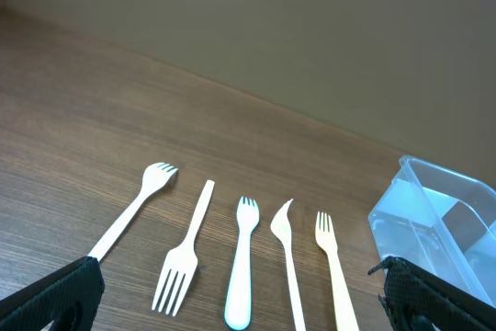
<question>Robot, how far are your fingertips from the white plastic fork seen at (159,171)? Measure in meters.</question>
<answer>0.26</answer>
